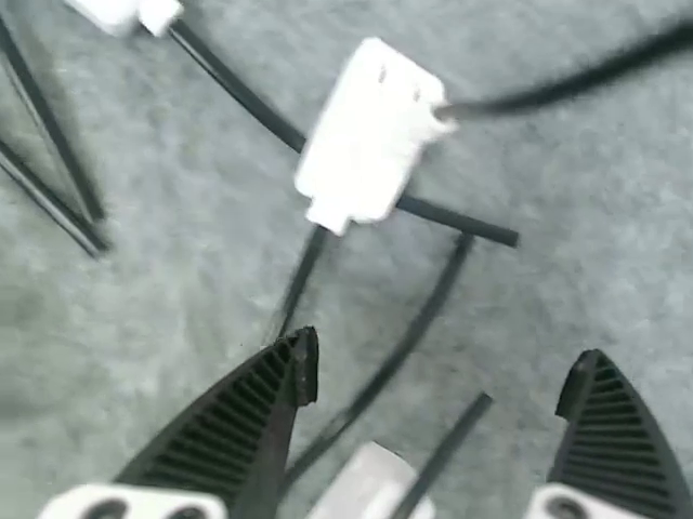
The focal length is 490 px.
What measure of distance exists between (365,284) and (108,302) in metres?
0.082

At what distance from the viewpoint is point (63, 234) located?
0.146 m

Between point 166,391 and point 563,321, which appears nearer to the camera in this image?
point 166,391

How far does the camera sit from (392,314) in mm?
176

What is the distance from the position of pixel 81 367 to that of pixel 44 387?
1.2 centimetres

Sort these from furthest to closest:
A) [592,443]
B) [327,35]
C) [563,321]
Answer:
[563,321] → [327,35] → [592,443]

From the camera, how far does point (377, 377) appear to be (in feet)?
0.567

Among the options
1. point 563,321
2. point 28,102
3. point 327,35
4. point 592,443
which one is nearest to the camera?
point 592,443

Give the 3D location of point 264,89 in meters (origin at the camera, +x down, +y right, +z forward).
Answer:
(-0.055, -0.030, 0.158)

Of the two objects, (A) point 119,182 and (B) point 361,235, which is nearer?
(A) point 119,182

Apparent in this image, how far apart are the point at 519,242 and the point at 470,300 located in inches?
1.15

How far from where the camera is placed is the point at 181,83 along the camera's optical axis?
0.152m

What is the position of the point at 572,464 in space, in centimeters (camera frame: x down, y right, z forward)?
(3.5, 3.7, 8.4)

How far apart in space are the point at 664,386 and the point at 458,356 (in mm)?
100

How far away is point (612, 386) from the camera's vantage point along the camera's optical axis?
0.340 ft

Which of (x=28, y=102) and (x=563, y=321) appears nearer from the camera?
(x=28, y=102)

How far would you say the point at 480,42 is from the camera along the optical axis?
0.577ft

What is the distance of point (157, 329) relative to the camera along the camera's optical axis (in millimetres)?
156

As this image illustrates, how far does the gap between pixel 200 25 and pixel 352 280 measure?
95 millimetres

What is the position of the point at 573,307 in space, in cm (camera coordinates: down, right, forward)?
(1.9, 8.7, 19.6)

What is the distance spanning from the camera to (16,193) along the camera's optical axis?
143mm

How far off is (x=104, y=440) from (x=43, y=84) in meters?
0.109

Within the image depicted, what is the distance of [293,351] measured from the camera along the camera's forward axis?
11.6 cm
